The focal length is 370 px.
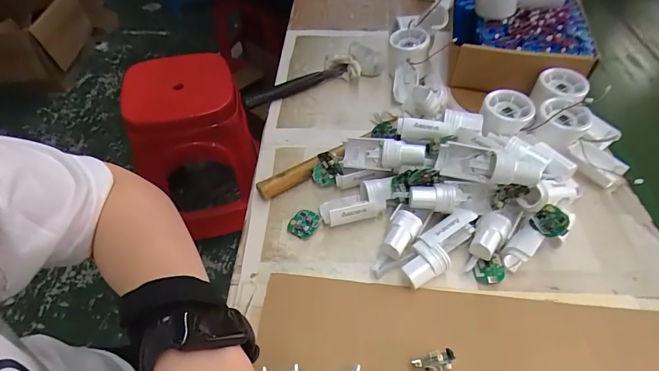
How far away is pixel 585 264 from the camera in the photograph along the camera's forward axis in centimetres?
37.9

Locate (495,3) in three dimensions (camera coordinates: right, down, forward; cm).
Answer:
(23.5, -25.7, 52.7)

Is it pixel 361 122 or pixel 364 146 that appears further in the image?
pixel 361 122

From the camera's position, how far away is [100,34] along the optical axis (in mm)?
1974

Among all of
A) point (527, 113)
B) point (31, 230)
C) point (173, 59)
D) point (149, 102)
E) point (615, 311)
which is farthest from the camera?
point (173, 59)

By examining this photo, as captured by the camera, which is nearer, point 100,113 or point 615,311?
point 615,311

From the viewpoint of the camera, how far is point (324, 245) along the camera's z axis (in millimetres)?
395

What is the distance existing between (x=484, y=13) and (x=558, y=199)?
1.007 ft

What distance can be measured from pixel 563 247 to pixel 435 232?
14.3cm

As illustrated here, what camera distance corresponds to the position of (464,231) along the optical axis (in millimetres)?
381

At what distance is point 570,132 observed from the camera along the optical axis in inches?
17.25

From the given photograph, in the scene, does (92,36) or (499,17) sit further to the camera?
(92,36)

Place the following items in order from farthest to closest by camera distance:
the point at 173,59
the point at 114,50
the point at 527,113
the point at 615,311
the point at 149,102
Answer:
the point at 114,50 > the point at 173,59 > the point at 149,102 > the point at 527,113 > the point at 615,311

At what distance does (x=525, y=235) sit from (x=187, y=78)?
87.7 cm

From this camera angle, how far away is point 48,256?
0.259 m

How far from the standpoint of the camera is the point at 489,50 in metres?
0.501

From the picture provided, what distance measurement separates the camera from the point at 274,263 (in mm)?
377

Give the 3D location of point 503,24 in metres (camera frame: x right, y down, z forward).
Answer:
(0.249, -0.229, 0.532)

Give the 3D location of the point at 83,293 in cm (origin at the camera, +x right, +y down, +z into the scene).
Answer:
(-73.8, 32.4, 111.5)

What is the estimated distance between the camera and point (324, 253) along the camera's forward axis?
0.387 meters

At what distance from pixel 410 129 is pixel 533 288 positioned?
0.673 feet

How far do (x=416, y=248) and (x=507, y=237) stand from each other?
9.3 cm

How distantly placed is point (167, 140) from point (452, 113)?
2.565ft
